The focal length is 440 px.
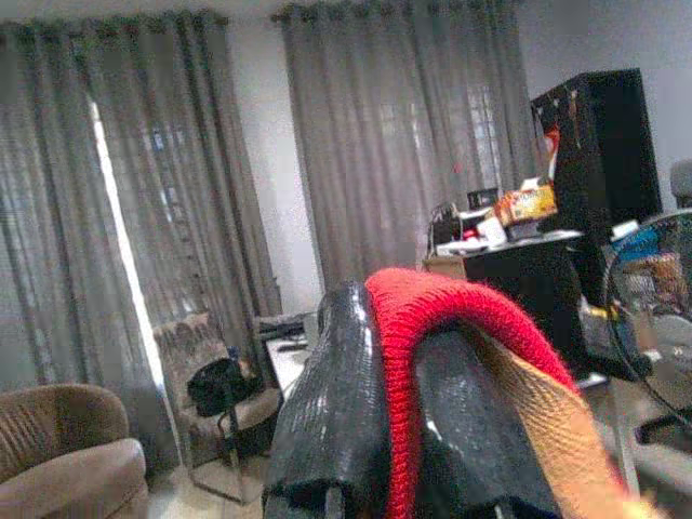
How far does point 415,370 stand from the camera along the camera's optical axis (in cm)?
6.4

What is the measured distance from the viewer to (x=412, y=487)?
0.200 ft

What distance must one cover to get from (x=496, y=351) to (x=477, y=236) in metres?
1.132

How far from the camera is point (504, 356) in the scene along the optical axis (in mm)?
77

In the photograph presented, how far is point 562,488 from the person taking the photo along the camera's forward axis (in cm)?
7.6

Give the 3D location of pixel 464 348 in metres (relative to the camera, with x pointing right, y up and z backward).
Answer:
(0.018, -0.013, -0.067)

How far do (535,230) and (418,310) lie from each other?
1082mm

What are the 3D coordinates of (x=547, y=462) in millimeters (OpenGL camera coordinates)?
(35, -36, -77)

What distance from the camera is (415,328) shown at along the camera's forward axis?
69 millimetres

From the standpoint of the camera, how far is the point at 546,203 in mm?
1038

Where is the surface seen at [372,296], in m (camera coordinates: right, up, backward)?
(0.004, -0.006, -0.079)

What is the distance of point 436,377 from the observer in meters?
0.061

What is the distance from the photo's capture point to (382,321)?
2.76 inches

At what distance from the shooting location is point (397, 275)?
8.9 cm
